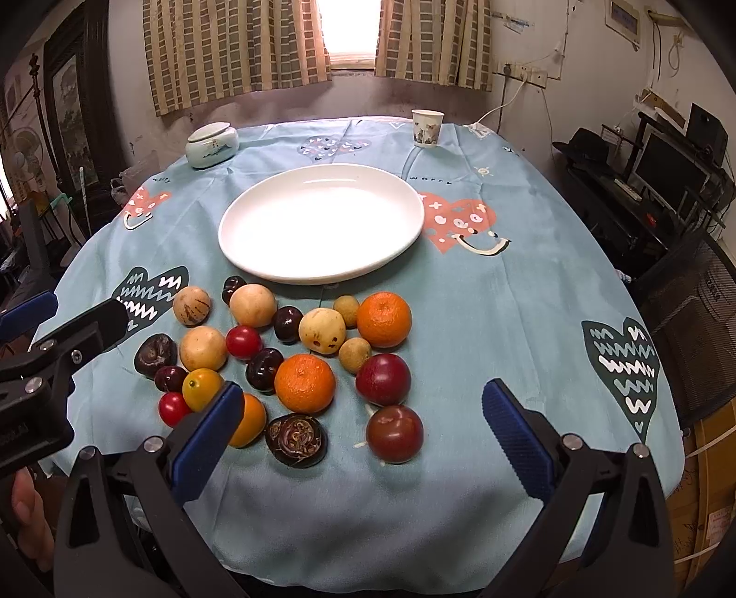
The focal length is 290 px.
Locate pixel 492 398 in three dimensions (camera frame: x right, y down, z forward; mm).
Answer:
(49, 39, 99)

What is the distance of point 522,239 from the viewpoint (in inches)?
13.56

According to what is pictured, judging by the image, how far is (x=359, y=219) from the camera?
0.36m

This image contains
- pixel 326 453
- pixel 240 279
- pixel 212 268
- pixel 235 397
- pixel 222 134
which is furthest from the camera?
pixel 222 134

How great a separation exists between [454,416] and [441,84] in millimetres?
1087

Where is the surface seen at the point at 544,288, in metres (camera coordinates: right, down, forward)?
(0.205, -0.013, 0.287)

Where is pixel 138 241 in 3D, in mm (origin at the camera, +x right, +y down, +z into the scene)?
(-384, -97, 358)

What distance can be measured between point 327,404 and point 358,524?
9.3 cm

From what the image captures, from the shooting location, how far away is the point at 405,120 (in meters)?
0.69

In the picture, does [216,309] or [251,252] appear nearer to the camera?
[216,309]

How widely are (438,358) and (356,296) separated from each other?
10.2 cm

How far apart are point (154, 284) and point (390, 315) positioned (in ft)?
1.00

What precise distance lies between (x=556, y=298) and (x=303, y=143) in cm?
60.8

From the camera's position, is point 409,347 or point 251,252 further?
point 251,252

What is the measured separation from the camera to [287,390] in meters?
0.19

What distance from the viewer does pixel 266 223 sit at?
361 mm

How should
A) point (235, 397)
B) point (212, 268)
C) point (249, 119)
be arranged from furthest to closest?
1. point (249, 119)
2. point (212, 268)
3. point (235, 397)

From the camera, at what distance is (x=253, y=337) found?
22.5 centimetres

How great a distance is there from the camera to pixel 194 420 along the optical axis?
2.94 inches

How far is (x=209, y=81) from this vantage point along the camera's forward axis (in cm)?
85.8

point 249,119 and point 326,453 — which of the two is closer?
point 326,453

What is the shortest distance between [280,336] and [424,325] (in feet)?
0.43

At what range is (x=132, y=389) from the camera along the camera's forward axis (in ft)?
0.66
